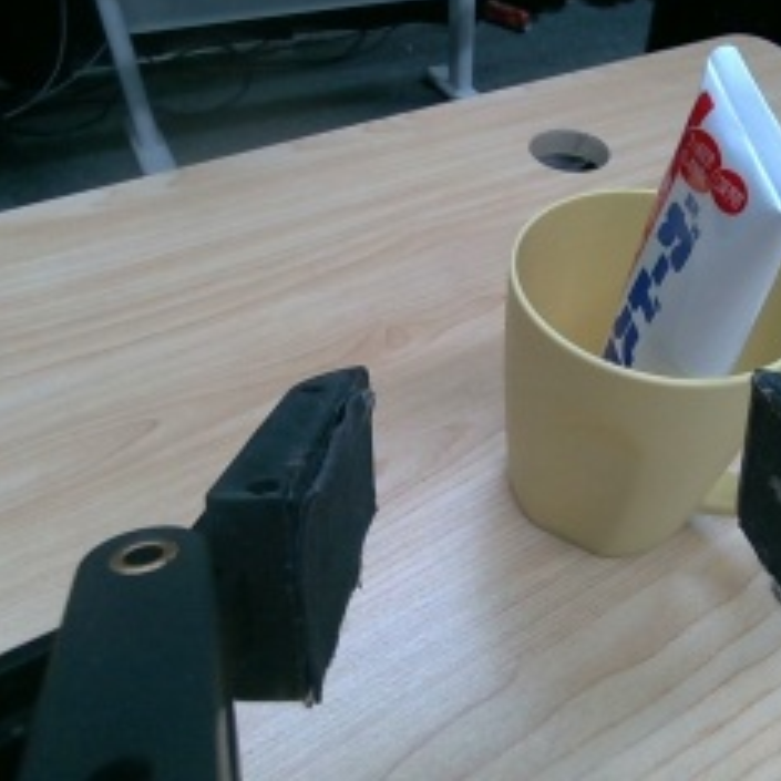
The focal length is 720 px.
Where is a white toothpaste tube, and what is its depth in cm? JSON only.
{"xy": [736, 197], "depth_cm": 14.7}
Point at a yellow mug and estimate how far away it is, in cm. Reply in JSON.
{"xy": [623, 437], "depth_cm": 19.7}
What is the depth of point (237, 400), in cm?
29.4
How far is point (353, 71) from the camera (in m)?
1.858
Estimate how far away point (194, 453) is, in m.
0.275
